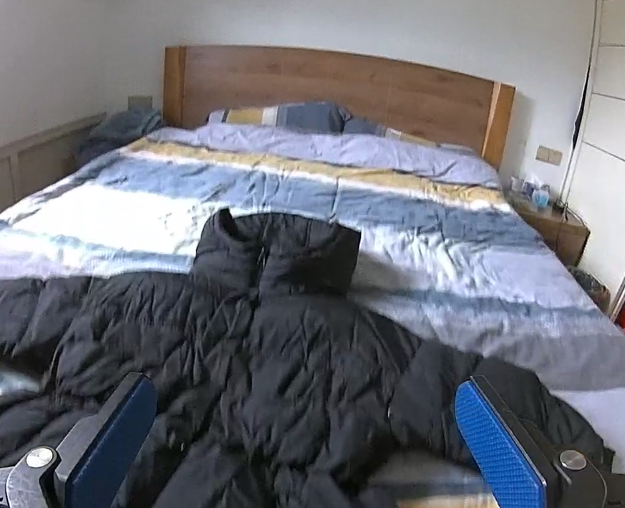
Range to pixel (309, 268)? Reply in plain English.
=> Close to 66.3 centimetres.
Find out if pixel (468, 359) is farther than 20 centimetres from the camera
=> Yes.
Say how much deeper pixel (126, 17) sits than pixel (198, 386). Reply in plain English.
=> Pixel (126, 17) is 129.0 centimetres farther back.
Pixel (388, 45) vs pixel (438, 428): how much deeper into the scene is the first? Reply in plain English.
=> Just about 133.3 centimetres.
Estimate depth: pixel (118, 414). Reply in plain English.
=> About 8.1 centimetres from the camera.
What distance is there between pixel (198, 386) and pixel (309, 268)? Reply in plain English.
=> Close to 29.2 centimetres.
